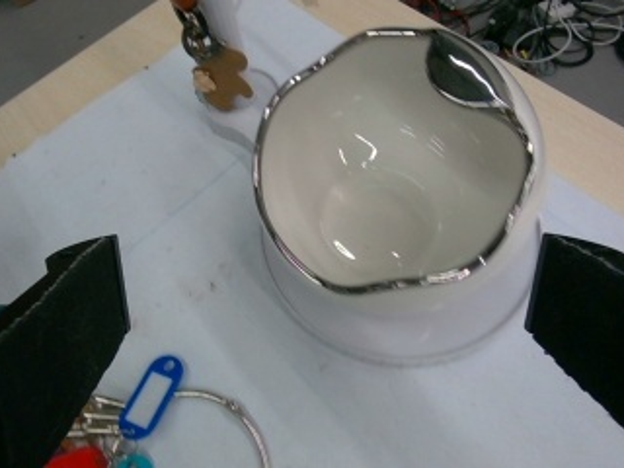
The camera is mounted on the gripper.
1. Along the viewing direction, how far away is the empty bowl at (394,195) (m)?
0.254
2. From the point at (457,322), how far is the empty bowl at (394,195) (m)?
0.079
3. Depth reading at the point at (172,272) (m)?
0.269
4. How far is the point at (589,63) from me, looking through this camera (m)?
1.146
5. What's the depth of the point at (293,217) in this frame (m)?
0.231
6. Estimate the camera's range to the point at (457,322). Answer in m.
0.235
